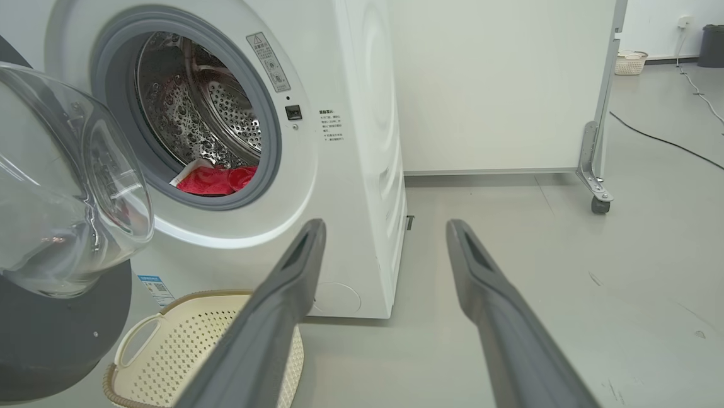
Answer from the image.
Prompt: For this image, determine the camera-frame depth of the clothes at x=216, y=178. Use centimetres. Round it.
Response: around 59 centimetres

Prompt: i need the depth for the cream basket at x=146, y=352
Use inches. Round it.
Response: around 21 inches

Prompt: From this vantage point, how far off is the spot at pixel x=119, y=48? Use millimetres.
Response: around 445 millimetres

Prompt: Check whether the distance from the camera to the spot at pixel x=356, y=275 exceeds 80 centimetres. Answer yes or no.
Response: no

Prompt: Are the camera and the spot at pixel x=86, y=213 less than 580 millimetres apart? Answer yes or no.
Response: yes

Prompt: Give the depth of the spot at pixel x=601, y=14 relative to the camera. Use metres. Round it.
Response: around 0.71 metres

